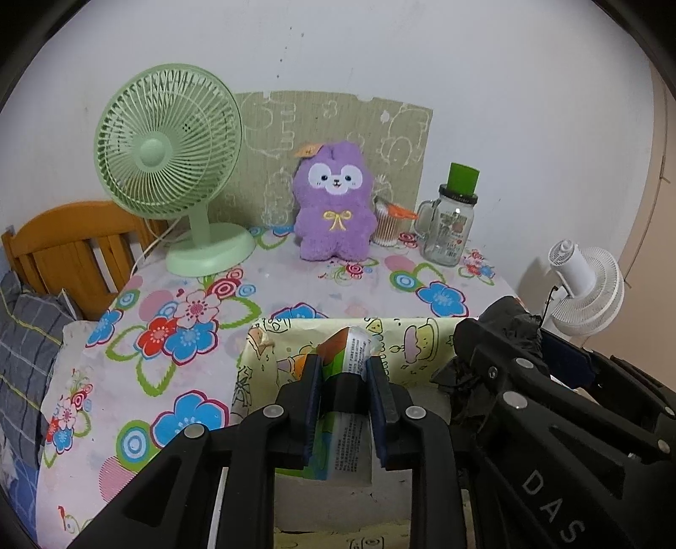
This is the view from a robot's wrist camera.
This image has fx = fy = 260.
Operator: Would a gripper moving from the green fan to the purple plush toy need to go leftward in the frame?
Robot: no
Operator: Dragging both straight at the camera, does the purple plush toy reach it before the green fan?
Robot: no
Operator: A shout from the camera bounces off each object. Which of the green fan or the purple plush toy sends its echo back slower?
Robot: the purple plush toy
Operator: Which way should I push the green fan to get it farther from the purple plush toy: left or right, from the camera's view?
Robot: left
